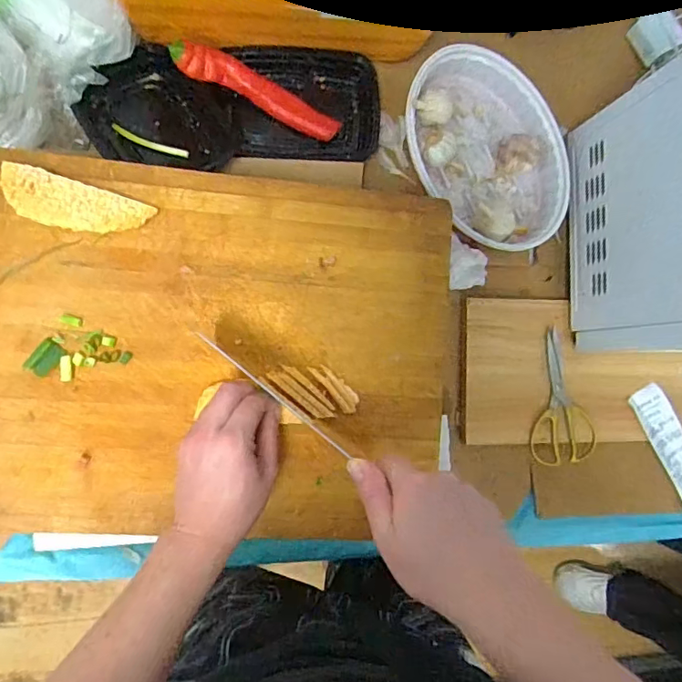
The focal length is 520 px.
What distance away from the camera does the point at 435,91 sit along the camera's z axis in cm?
64.9

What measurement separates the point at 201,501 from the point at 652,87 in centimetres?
62.5

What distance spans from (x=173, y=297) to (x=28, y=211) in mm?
144

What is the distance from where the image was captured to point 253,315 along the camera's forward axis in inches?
19.72

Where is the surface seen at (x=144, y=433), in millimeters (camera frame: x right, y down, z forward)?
(-180, 85, 481)

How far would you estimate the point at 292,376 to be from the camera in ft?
1.628

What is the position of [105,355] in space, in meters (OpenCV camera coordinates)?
(-0.215, 0.013, 0.479)

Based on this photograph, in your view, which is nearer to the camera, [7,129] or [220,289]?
[220,289]

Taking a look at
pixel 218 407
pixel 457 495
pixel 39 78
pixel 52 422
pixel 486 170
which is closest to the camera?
pixel 457 495

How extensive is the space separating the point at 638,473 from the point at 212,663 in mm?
595

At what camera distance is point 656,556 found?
137.5 cm

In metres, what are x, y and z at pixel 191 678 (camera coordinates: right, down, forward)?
(-0.149, 0.339, 0.526)

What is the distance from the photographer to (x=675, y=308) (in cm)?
53.5

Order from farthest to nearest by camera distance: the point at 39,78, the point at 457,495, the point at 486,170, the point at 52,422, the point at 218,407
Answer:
1. the point at 486,170
2. the point at 39,78
3. the point at 52,422
4. the point at 218,407
5. the point at 457,495

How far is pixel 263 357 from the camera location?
496 mm

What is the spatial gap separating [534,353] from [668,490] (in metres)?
0.274

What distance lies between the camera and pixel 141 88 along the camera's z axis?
24.35 inches

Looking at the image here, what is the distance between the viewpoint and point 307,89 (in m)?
0.645

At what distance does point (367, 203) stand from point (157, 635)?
40.0cm

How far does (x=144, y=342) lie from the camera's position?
485mm

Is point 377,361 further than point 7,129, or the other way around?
point 7,129

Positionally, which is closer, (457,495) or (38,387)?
(457,495)

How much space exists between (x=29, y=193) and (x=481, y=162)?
0.531m
